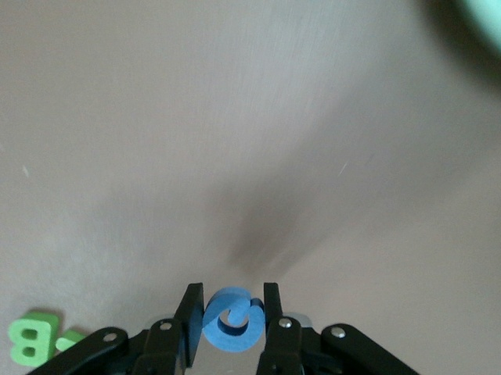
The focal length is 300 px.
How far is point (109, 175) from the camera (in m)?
0.187
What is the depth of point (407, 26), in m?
0.184
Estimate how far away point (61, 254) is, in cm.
19.2
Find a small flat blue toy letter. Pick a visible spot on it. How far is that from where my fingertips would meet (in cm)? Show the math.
Where the fingertips would meet: at (232, 298), depth: about 16.4 cm
Small flat blue toy letter: at (232, 320), depth: about 14.7 cm
Forward = object depth - fingertip depth = 14.7 - 16.4 = -1.7 cm
Right of the fingertips: about 0.1 cm
Down from the fingertips: about 0.5 cm
Distance = sqrt(forward^2 + right^2 + down^2) = sqrt((-1.7)^2 + 0.1^2 + 0.5^2) = 1.8 cm
